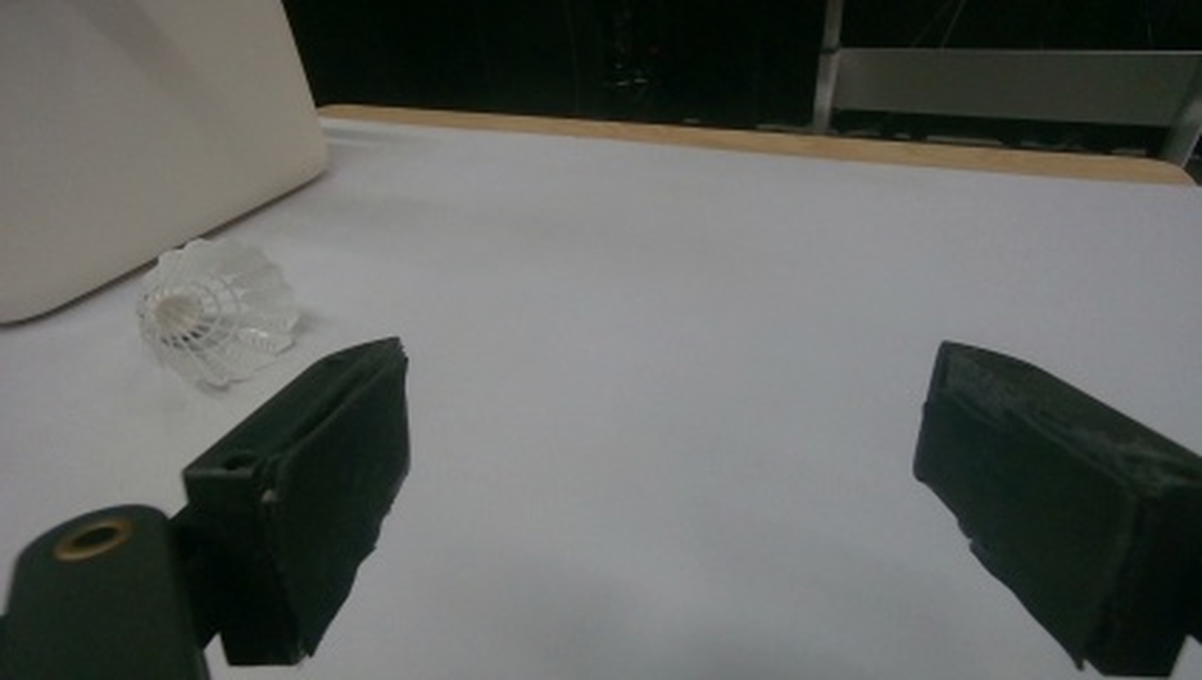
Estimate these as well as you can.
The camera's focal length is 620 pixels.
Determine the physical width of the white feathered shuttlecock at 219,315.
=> In reality, the white feathered shuttlecock at 219,315 is 0.06 m wide.
